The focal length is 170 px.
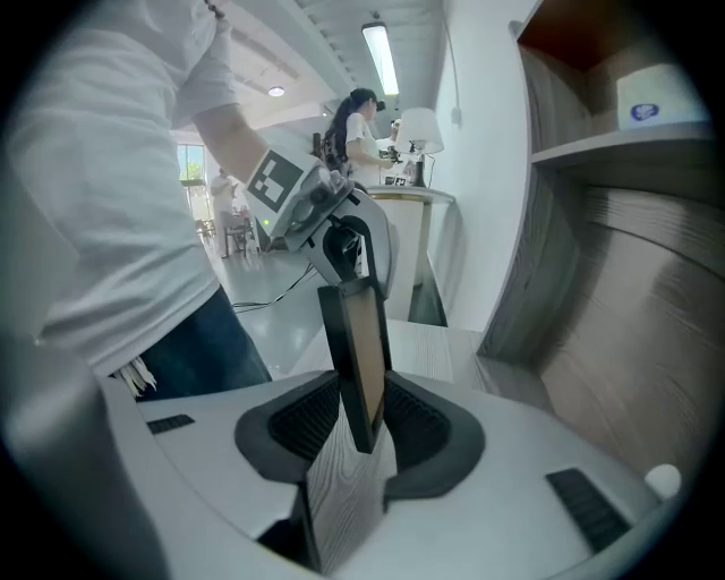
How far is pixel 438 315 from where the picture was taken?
3.786 feet

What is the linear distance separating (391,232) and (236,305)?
5.828 feet

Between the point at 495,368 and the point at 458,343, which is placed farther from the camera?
the point at 458,343

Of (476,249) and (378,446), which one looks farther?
(476,249)

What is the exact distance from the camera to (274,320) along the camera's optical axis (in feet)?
4.20

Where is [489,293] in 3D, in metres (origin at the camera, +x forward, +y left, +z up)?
(0.488, -0.425, -0.015)

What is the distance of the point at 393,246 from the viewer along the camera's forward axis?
157 mm

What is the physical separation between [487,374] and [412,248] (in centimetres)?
64.8

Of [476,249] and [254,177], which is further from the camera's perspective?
[476,249]

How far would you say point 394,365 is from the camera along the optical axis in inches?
10.89

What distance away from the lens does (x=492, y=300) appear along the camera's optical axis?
1.528 feet

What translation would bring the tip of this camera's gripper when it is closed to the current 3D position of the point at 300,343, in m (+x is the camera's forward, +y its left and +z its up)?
(0.965, 0.395, -0.309)

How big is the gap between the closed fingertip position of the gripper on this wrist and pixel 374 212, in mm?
139

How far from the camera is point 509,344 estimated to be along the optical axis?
0.26 m

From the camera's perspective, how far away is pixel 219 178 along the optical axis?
206.3 cm

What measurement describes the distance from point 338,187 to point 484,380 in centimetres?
35.3

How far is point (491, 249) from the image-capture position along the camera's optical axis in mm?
504

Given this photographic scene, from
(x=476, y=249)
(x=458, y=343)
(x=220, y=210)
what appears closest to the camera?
(x=458, y=343)

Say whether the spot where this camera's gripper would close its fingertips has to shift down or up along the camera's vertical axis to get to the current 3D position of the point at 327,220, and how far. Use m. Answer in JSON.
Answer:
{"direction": "up", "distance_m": 0.128}

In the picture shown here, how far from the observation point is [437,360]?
280 millimetres

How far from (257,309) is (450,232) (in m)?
1.68

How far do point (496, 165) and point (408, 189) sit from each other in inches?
13.26

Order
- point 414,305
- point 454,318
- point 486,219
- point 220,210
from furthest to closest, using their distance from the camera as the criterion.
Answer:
1. point 220,210
2. point 414,305
3. point 454,318
4. point 486,219

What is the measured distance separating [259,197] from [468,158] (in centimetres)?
105.9

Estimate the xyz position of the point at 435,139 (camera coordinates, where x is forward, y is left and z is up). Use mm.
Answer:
(535, -304, 614)

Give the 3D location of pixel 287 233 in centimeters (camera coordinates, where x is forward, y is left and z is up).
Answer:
(18.6, 8.7, 6.5)

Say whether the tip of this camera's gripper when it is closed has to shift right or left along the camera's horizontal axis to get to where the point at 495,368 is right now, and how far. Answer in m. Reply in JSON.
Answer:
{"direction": "right", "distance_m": 0.253}
